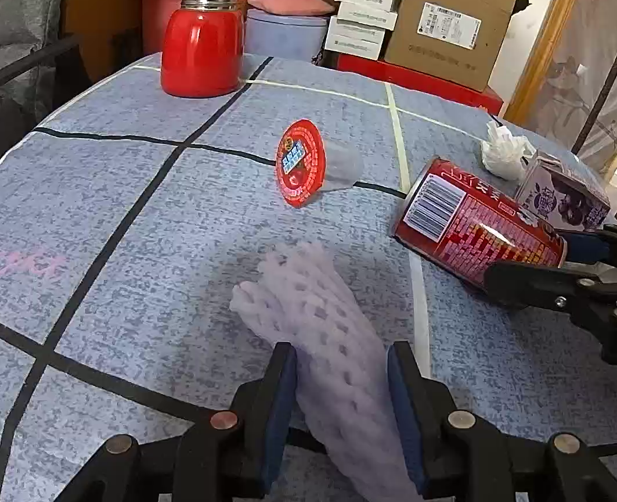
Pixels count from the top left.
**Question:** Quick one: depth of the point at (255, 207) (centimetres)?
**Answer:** 19.8 cm.

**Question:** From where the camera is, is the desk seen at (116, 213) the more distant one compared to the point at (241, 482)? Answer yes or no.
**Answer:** Yes.

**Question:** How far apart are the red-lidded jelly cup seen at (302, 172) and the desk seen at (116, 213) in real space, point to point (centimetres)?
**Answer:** 10.6 cm.

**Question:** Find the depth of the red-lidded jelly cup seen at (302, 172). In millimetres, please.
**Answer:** 191 mm.

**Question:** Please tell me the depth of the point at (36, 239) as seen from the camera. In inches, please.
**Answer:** 6.0 in.

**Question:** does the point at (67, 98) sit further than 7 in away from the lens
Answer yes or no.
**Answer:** Yes.

